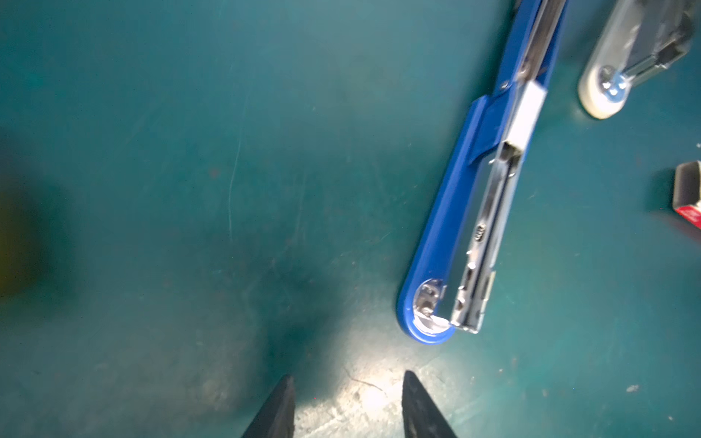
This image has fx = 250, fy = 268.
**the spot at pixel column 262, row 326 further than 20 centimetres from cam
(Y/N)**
N

